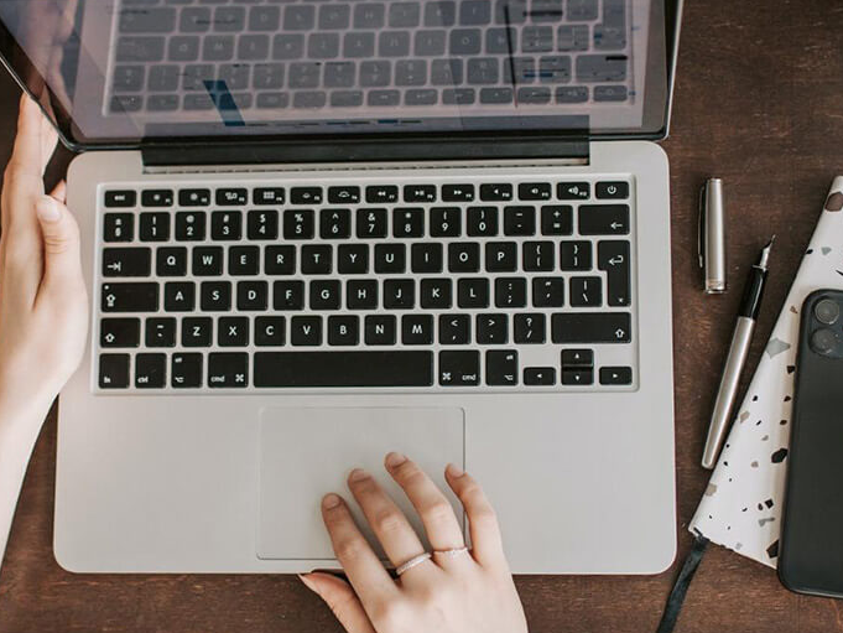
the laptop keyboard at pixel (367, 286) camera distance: 64 cm.
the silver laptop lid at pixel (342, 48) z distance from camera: 58 cm.
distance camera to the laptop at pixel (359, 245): 64 cm.
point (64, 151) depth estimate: 67 cm.
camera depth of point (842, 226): 63 cm.
